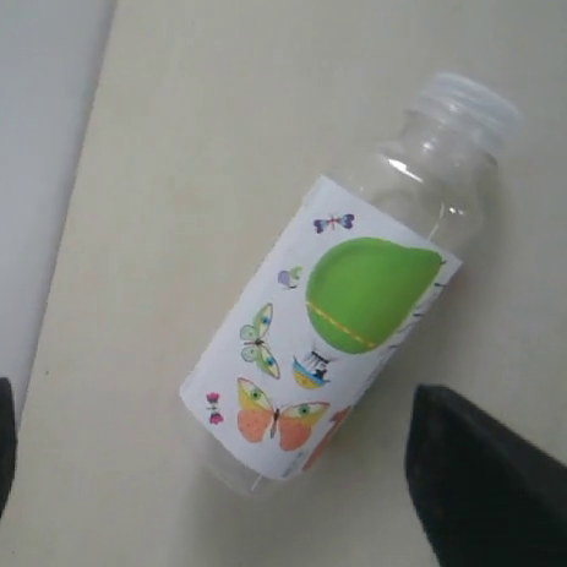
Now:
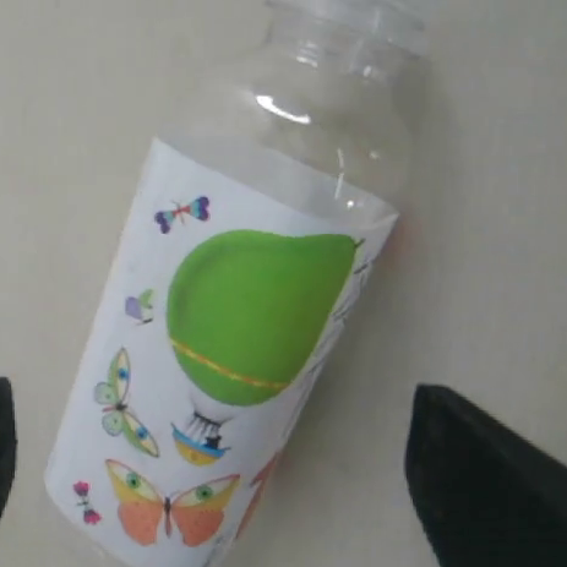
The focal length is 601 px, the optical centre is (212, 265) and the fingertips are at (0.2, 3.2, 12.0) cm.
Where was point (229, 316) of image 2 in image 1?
[351, 291]
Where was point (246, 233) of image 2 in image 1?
[374, 240]
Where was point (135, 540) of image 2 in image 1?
[245, 438]
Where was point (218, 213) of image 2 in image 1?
[358, 225]
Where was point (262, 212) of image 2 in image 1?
[389, 228]
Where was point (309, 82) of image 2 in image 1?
[427, 159]
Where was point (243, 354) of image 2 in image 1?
[354, 317]
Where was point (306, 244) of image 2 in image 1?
[412, 253]
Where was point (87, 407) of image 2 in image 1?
[231, 341]
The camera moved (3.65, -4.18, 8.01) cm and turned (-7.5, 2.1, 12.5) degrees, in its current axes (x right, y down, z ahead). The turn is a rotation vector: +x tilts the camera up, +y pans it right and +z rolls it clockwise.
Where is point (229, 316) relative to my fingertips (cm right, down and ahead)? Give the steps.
Same point in image 1: (351, 291)
Lens distortion: small
Corrected for the turn = (351, 291) rotated by (7.5, -2.1, -12.5) degrees = (323, 185)
Parallax in y = 185 - 316 = -131 px
Pixels from centre = 185 - 265 = -80 px
Depth = (focal length * move down - pixels from centre * move ahead) / parallax = (601 * (-4.18) - (-80) * 8.01) / (-131) = (-2512.18 - (-640.8)) / (-131) = -1871.38 / (-131) = 14.3 cm
Right of the camera = (x - centre x) * depth / focal length = (229 - 212) * 14.3 / 601 = 0.4 cm
Down from the camera = (y - centre y) * depth / focal length = (316 - 265) * 14.3 / 601 = 1.2 cm
Offset = (right, down, depth) - fingertips = (0.4, 1.2, 14.3) - (0.2, 3.2, 12.0) = (0.2, -2.0, 2.3) cm
Would closing now pinch that exact spot? no
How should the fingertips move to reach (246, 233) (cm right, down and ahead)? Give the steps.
Same point in image 1: (374, 240)
Lens distortion: small
Corrected for the turn = (374, 240) rotated by (7.5, -2.1, -12.5) degrees = (335, 129)
Parallax in y = 129 - 233 = -104 px
Pixels from centre = 129 - 265 = -136 px
Depth = (focal length * move down - pixels from centre * move ahead) / parallax = (601 * (-4.18) - (-136) * 8.01) / (-104) = (-2512.18 - (-1089.36)) / (-104) = -1422.82 / (-104) = 13.7 cm
Right of the camera = (x - centre x) * depth / focal length = (246 - 212) * 13.7 / 601 = 0.8 cm
Down from the camera = (y - centre y) * depth / focal length = (233 - 265) * 13.7 / 601 = -0.7 cm
Offset = (right, down, depth) - fingertips = (0.8, -0.7, 13.7) - (0.2, 3.2, 12.0) = (0.6, -3.9, 1.7) cm
Would closing now pinch that exact spot? no
